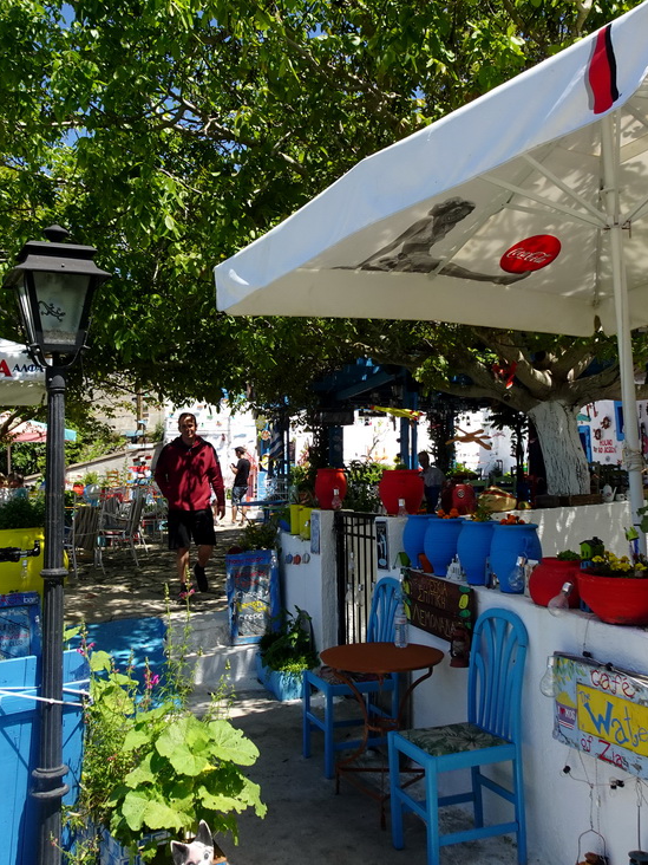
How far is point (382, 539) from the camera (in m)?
5.07
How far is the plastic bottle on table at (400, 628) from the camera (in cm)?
449.6
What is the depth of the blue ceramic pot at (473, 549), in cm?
404.3
